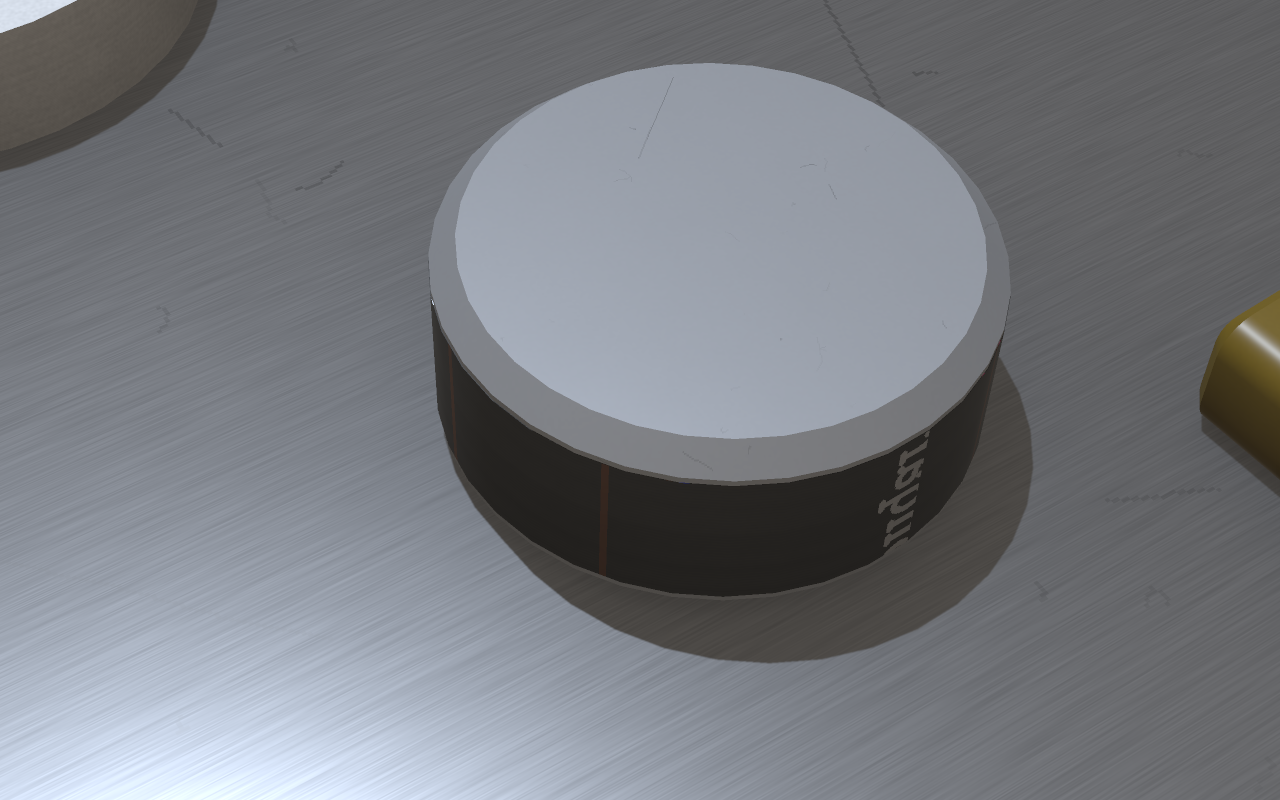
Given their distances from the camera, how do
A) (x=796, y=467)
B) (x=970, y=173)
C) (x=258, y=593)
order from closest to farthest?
1. (x=796, y=467)
2. (x=258, y=593)
3. (x=970, y=173)

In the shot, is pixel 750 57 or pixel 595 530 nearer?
pixel 595 530

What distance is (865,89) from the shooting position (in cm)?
38.5

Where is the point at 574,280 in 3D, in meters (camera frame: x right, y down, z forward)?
(-0.009, -0.017, 0.302)

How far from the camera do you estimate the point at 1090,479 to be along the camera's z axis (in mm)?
326

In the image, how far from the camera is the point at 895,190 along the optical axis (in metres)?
0.317

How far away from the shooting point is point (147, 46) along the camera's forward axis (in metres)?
0.379

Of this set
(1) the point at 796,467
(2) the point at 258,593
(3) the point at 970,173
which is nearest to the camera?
(1) the point at 796,467

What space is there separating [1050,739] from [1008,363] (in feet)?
0.230

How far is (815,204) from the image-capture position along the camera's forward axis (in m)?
0.314

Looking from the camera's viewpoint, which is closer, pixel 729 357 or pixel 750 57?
pixel 729 357

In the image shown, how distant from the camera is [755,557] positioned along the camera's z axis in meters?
0.298

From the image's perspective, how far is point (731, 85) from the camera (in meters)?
0.331

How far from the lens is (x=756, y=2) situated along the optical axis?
400 millimetres

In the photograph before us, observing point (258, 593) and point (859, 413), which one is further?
point (258, 593)

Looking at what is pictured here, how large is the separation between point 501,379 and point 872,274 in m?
0.056

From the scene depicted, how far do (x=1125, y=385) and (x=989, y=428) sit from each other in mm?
25

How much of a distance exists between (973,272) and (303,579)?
0.349 ft

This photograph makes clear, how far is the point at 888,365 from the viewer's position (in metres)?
0.293

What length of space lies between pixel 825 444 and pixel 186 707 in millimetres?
95

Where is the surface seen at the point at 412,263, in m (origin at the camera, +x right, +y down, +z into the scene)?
(-0.038, -0.023, 0.353)

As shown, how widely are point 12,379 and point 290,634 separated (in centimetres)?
6.8

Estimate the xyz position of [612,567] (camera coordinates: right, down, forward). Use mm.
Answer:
(-4, 24, 303)
